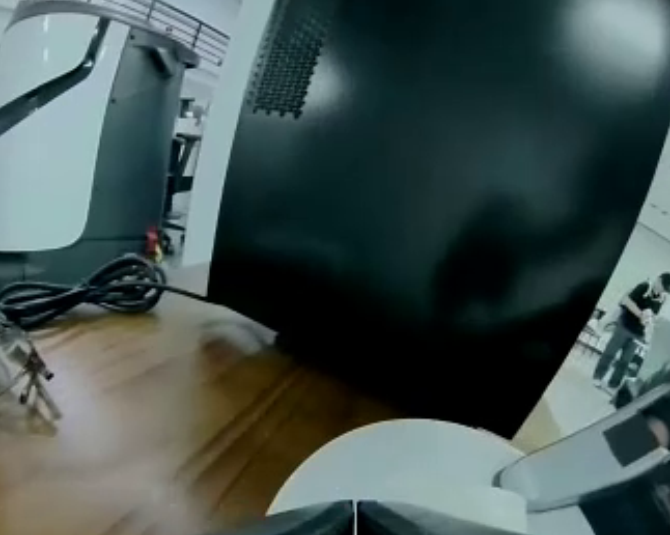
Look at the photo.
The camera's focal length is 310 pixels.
(1) What depth would a depth sensor at the camera report for pixel (121, 210)? Measure in millimetres. Roughly is fine. Reply in plain English.
Solution: The camera is 1119 mm from pixel (121, 210).
(2) What's the distance between pixel (507, 295) and pixel (556, 280)? Measure in millimetres. Roughly is fine. Reply in plain English.
Solution: Roughly 52 mm in a straight line.
(3) what depth is pixel (556, 280) at
Measure in millimetres. Roughly is fine. Reply in plain English.
Solution: The depth is 268 mm.
(4) In terms of distance to the camera, which is greater: pixel (345, 239) or pixel (137, 144)? Reply in plain English.
Solution: It would be pixel (137, 144).
(5) Estimate the distance from the camera to pixel (507, 295). Measure in millimetres. Roughly is fine. Reply in plain English.
Solution: 286 mm or so.
(6) Estimate the camera's range to pixel (376, 233). Measure in millimetres. Roughly is fine. Reply in plain English.
Solution: About 331 mm from the camera.
